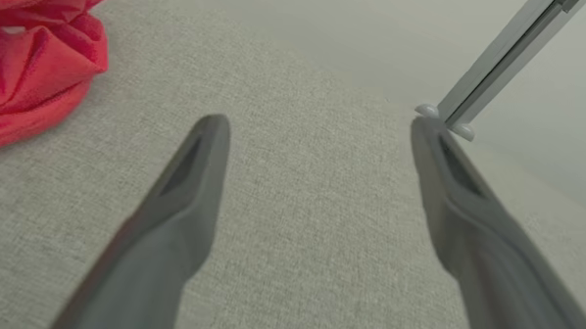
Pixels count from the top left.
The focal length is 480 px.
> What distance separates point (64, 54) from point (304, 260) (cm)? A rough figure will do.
About 16 cm apart.
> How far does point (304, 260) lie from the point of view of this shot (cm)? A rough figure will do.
Roughly 26 cm from the viewpoint.
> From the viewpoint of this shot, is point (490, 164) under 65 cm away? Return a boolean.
true
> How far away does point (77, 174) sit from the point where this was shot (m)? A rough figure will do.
It's about 0.24 m away.
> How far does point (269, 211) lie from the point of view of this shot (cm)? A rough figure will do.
Maybe 27 cm.
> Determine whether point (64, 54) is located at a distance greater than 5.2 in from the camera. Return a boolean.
true
